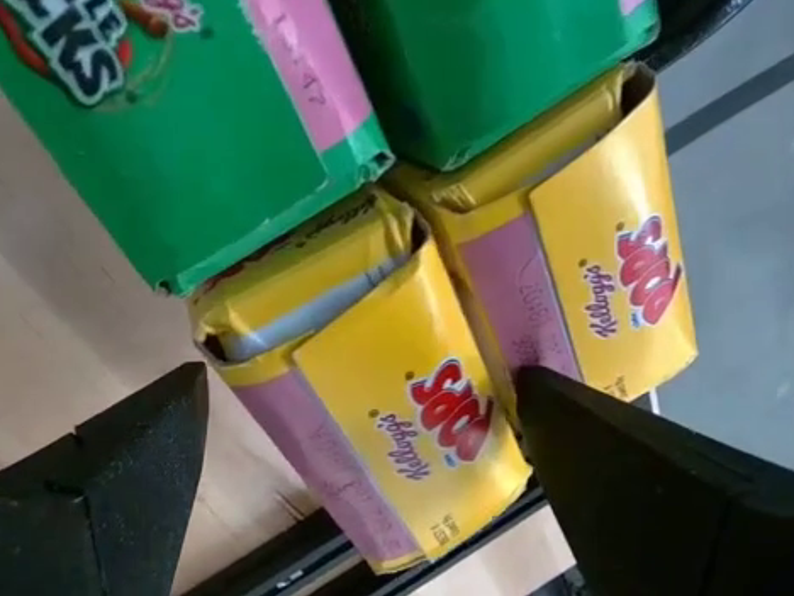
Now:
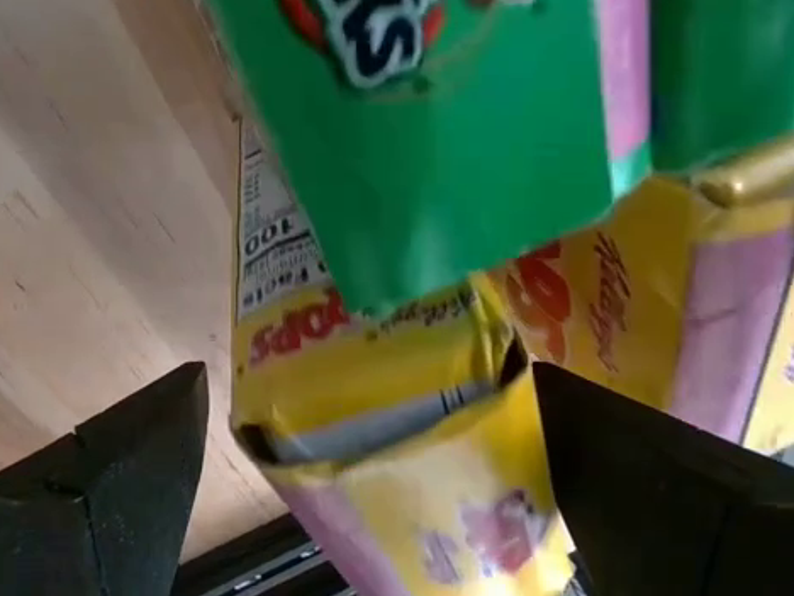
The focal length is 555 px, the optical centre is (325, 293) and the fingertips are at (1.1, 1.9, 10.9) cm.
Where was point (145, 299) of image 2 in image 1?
[97, 344]
